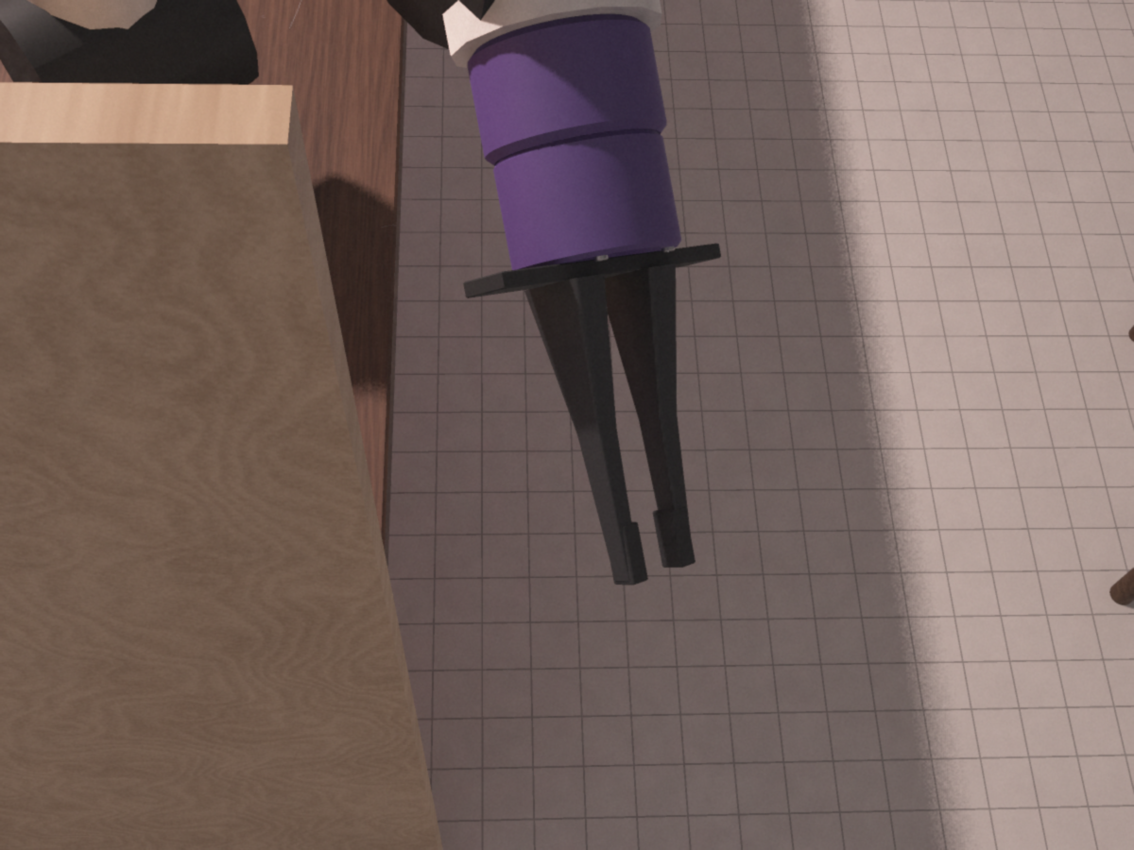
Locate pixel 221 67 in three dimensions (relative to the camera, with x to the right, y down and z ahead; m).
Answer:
(-0.192, -0.199, 0.722)

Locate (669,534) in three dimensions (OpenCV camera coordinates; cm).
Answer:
(3.9, 4.2, 49.8)

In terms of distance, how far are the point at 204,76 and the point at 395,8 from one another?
25.3 centimetres

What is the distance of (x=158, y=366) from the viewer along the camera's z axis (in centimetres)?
42.9

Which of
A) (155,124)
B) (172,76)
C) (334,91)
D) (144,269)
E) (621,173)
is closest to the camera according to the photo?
(155,124)

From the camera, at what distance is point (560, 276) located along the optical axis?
460 millimetres

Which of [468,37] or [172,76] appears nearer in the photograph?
[468,37]

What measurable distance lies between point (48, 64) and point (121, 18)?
0.044 meters

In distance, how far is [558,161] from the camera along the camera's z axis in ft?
1.492

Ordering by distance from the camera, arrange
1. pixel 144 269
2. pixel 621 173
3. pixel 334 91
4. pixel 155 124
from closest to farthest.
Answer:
pixel 155 124
pixel 144 269
pixel 621 173
pixel 334 91

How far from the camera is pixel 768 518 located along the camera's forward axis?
157.5cm

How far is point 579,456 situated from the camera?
1602mm

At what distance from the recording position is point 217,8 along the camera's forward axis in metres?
0.704

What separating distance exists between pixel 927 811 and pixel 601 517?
1081 millimetres

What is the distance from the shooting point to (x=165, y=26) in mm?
693

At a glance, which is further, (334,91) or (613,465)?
(334,91)

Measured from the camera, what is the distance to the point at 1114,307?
174.7 cm

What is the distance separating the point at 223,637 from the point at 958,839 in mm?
1011

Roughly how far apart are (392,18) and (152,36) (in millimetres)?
278

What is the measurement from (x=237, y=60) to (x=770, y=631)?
3.253 ft

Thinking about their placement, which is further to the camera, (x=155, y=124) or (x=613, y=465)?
(x=613, y=465)

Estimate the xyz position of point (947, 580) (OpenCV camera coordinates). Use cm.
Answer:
(45.3, 18.5, 154.8)

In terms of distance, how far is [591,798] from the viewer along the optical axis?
1407 millimetres
